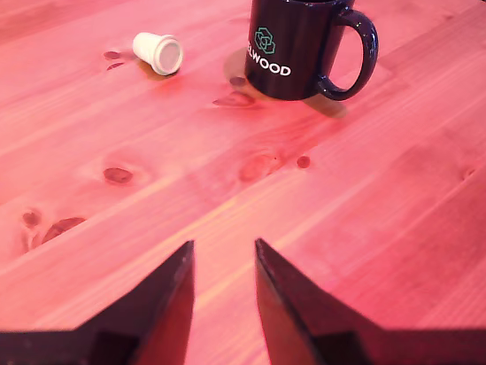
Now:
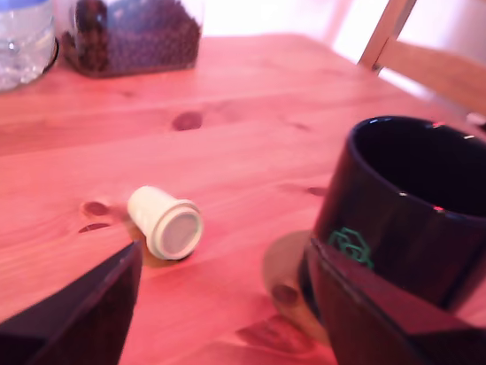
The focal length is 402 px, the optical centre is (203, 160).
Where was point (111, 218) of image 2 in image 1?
[123, 59]
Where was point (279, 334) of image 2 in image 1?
[235, 99]
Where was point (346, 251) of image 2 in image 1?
[262, 41]
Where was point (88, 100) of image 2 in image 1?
out of view
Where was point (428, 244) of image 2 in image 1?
[298, 25]
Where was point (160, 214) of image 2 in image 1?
[155, 46]
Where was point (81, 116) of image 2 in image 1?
out of view
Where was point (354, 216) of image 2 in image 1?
[263, 20]
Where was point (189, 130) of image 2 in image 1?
out of view
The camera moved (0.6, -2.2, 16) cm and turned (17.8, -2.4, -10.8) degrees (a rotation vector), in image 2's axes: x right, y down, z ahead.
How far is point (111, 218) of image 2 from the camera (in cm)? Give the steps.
In image 1: (123, 59)
Lens distortion: small
Corrected for the turn = (123, 59) rotated by (-17.8, 2.4, 10.8) degrees = (151, 174)
Shift in y = 174 − 218 = -44 px
Pixels from centre = 174 − 160 = 14 px
Depth = (focal length × move down − pixels from centre × move ahead) ÷ shift = (402 × (-2.2) − 14 × 16) ÷ (-44) = (-884.4 − 224) ÷ (-44) = -1108.4 ÷ (-44) = 25.2 cm
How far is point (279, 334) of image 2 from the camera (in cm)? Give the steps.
In image 1: (235, 99)
Lens distortion: small
Corrected for the turn = (235, 99) rotated by (-17.8, 2.4, 10.8) degrees = (251, 233)
Shift in y = 233 − 334 = -101 px
Pixels from centre = 233 − 160 = 73 px
Depth = (focal length × move down − pixels from centre × move ahead) ÷ shift = (402 × (-2.2) − 73 × 16) ÷ (-101) = (-884.4 − 1168) ÷ (-101) = -2052.4 ÷ (-101) = 20.3 cm
